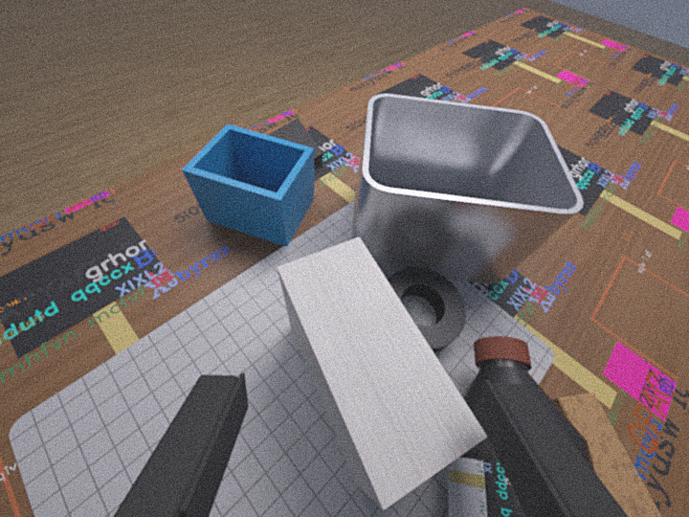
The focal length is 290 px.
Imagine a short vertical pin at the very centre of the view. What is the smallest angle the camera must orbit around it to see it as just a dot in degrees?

33 degrees

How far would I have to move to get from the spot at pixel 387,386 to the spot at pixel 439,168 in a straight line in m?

0.224 metres

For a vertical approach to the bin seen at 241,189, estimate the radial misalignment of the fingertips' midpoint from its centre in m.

0.184 metres

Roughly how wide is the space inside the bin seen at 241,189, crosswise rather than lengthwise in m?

0.051 metres

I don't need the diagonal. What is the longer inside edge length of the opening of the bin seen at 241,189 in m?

0.067 metres

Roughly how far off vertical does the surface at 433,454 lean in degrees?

90 degrees

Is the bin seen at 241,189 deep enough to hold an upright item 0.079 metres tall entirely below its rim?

no

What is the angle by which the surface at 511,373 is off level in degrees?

35 degrees

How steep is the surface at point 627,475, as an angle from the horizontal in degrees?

0 degrees

